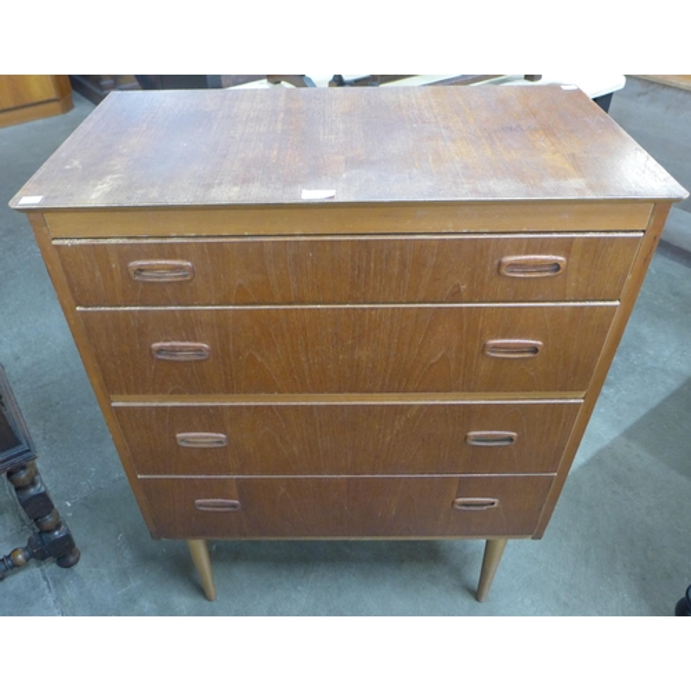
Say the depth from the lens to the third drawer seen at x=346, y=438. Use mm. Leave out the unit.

1231

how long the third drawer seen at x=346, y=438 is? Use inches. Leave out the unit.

24

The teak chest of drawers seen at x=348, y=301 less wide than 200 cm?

yes

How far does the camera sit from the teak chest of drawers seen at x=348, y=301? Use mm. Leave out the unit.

1079

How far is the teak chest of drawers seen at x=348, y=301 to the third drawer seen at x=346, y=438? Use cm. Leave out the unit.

24

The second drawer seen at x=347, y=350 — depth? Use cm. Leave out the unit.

113

